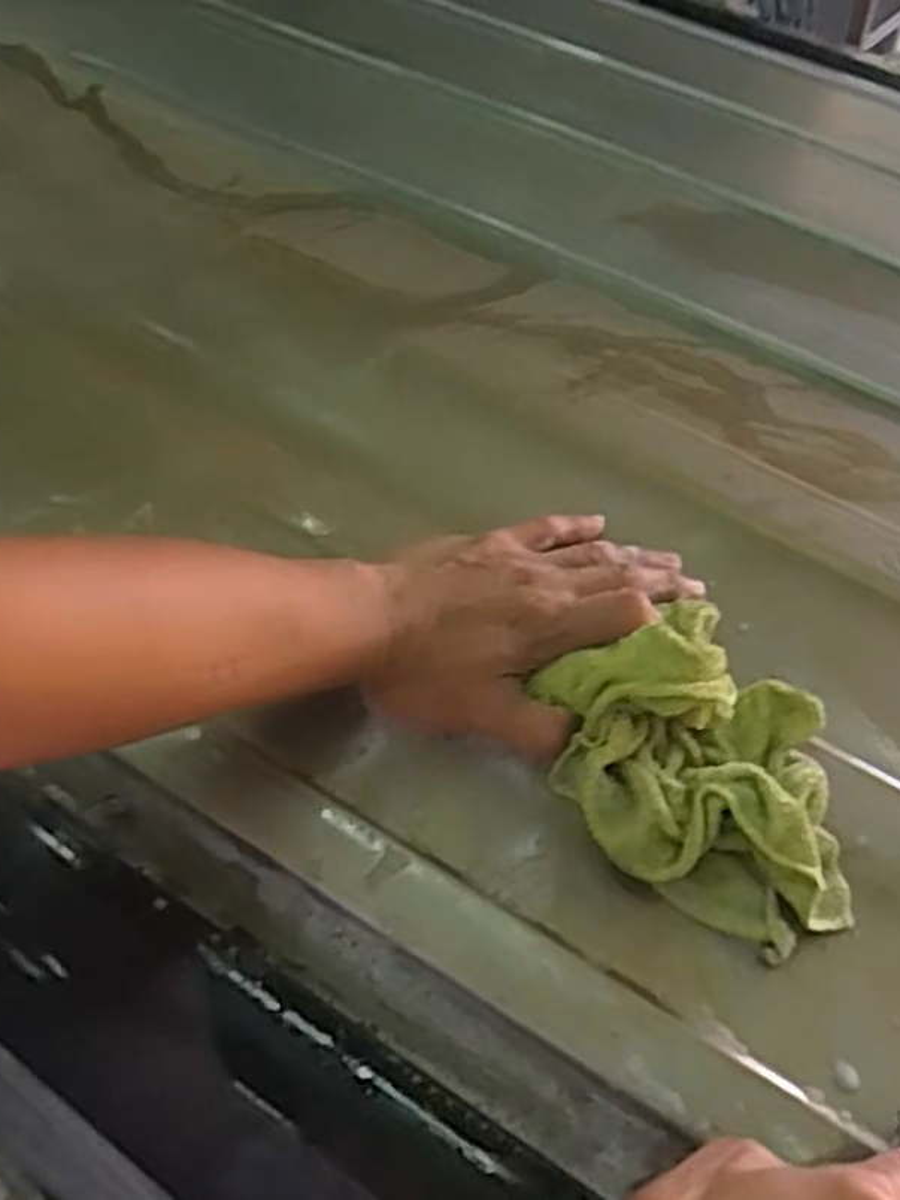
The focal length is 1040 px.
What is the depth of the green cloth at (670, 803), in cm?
45.9
